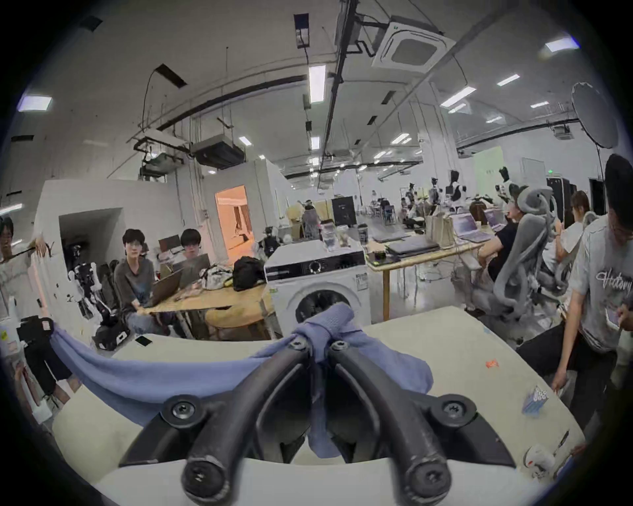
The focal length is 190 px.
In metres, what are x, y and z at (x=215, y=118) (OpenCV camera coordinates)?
(-3.478, -4.647, 4.740)

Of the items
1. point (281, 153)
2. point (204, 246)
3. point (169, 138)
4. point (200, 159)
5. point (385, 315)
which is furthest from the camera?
point (281, 153)

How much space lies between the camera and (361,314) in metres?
1.127

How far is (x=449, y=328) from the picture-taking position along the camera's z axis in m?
0.611

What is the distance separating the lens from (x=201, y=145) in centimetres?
377.7

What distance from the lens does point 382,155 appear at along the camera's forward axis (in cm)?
714.0

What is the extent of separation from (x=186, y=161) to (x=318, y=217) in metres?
4.665

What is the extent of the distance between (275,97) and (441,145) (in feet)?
18.461

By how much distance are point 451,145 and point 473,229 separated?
554.0cm

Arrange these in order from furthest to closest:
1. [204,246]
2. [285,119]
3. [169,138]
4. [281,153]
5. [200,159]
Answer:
[281,153] > [285,119] > [204,246] > [200,159] > [169,138]

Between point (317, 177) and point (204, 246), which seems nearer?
point (204, 246)

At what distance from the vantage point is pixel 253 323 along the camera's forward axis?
1.241 m

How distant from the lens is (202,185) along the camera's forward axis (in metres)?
5.267

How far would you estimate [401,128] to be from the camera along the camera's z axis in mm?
5852

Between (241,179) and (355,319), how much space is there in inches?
226.55

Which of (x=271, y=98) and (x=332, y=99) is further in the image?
(x=271, y=98)

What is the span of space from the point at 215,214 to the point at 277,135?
14.632 feet

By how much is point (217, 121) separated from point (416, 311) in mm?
7883

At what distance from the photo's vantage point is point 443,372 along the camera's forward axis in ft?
1.406

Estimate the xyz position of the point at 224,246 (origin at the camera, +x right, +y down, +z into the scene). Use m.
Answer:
(-3.058, -0.230, 5.728)

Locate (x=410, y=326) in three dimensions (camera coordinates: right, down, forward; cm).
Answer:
(41.0, 32.1, 71.0)

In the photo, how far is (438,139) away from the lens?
4.454 meters

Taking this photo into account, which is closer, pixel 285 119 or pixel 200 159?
pixel 200 159
